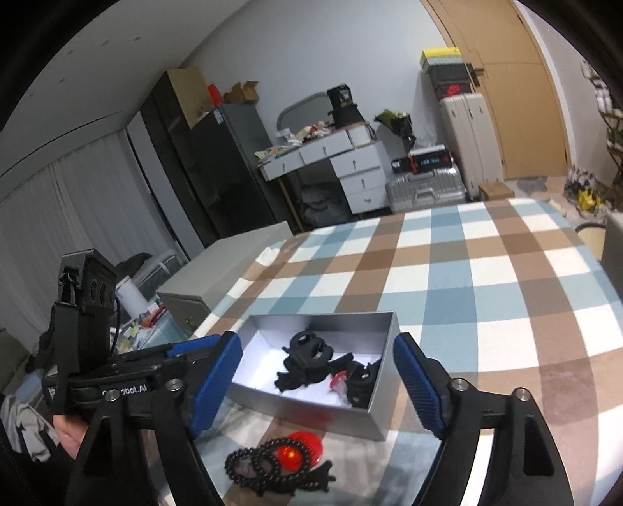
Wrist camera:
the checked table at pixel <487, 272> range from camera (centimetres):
26.4
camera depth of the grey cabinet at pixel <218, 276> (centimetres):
52.9
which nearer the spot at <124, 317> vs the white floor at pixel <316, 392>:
white floor at pixel <316, 392>
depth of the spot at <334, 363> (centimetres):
24.2
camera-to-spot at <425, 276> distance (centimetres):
31.7
